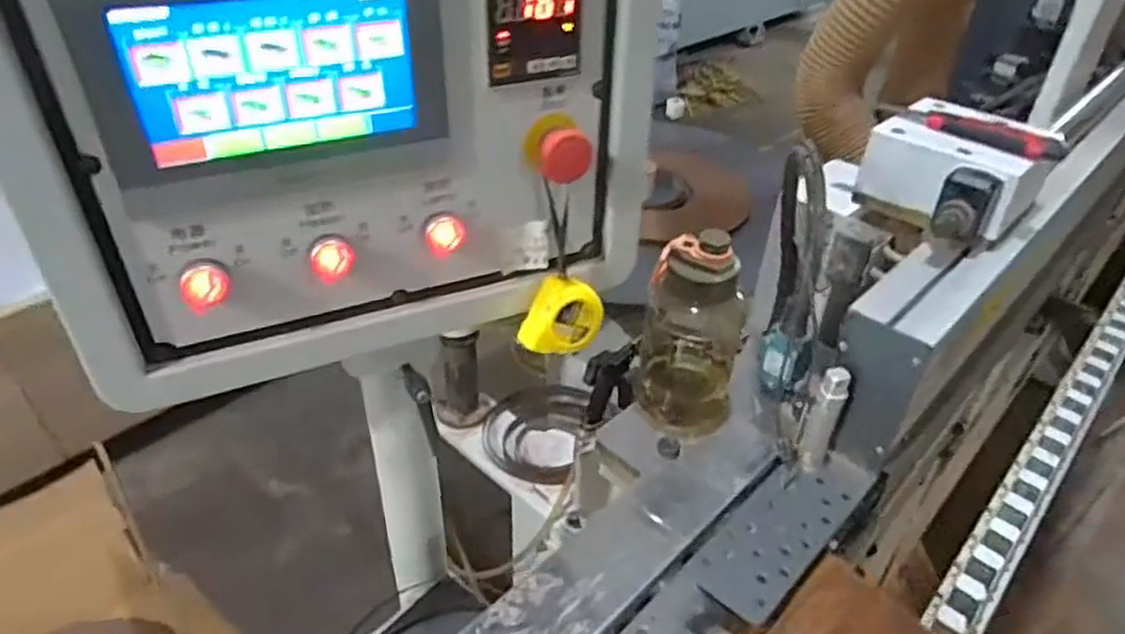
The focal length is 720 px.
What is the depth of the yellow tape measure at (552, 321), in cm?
58.4
